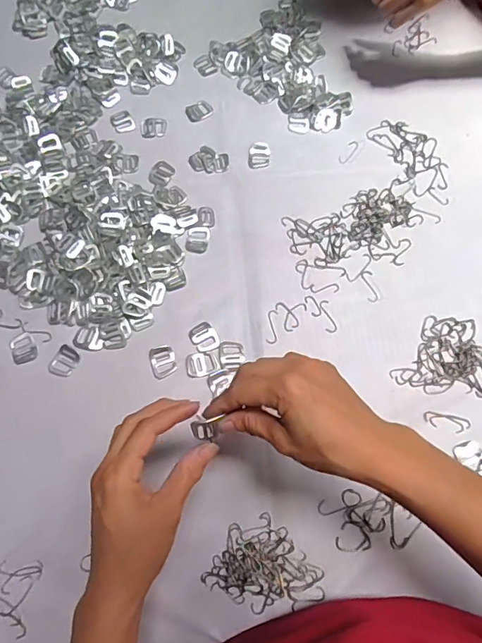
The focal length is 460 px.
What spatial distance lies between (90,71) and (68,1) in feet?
0.484

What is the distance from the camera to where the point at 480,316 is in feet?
1.705

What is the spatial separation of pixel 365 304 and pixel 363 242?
0.078m

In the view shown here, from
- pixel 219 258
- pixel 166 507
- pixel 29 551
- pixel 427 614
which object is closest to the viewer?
pixel 166 507

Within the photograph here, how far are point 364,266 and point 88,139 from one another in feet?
1.281

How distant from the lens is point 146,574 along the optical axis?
11.66 inches

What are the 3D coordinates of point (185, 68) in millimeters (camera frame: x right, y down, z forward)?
(-77, -352, 644)

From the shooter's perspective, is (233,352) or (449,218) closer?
(233,352)

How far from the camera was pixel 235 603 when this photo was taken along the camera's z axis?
42.9cm

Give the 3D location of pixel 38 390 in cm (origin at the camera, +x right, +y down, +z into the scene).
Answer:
(-21.6, 7.3, 49.4)

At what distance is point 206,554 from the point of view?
440 millimetres

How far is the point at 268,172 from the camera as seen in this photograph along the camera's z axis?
0.589 meters

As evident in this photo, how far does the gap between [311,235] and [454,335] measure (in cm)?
19.6

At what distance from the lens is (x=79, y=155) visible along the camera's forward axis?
59.6 cm

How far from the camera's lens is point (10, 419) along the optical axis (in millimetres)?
484

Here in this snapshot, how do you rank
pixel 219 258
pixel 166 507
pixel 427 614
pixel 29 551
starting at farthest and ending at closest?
pixel 219 258
pixel 29 551
pixel 427 614
pixel 166 507

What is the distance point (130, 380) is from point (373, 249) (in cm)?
31.7

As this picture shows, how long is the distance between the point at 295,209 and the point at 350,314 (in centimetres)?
15.0

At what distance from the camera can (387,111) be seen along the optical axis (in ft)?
2.025

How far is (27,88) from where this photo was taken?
0.637 meters

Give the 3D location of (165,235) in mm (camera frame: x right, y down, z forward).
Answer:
(-88, -100, 542)

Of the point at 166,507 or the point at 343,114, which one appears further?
the point at 343,114

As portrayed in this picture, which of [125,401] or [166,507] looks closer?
[166,507]
